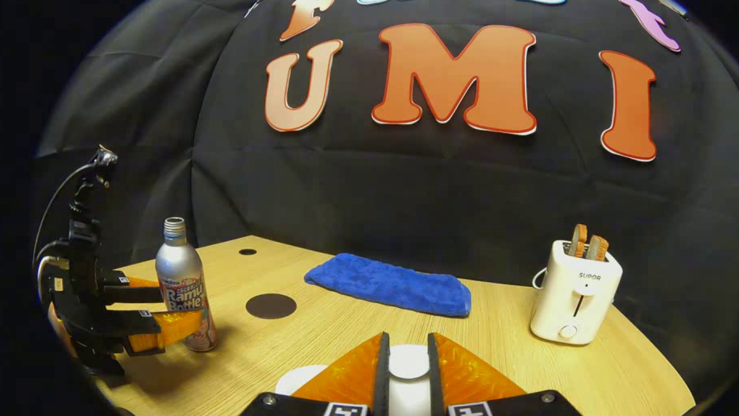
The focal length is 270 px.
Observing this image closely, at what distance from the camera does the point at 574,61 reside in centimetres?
33.0

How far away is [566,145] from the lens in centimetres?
39.4

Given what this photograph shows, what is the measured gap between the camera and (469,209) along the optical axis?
53.5 cm

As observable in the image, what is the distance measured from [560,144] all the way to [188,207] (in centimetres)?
132.4

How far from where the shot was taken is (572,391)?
6.45 inches

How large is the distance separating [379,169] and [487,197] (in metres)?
0.264

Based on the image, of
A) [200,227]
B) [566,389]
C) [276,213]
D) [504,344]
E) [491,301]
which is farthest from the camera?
[200,227]

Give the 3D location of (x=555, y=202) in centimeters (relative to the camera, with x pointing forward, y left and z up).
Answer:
(43.4, -38.2, 1.9)

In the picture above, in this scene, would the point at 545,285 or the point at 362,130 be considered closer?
the point at 545,285

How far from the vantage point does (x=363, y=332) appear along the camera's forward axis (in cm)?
37.1

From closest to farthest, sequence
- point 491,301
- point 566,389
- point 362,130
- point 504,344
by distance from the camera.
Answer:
point 566,389 < point 504,344 < point 491,301 < point 362,130

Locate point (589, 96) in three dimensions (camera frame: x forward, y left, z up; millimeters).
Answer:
(334, -431, 276)

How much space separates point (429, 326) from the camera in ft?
1.272

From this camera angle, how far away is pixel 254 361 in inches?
10.64

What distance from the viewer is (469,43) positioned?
0.452 meters

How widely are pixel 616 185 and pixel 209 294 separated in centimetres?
88.8

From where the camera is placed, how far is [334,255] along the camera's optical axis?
2.385ft

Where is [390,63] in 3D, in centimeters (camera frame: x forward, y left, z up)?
(56.3, -3.8, 42.0)

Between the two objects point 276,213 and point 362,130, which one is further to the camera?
point 276,213

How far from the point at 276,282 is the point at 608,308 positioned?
0.643m

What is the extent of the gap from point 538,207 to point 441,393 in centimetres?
50.9

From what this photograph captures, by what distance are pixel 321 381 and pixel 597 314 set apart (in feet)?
1.291

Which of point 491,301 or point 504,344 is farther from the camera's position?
point 491,301
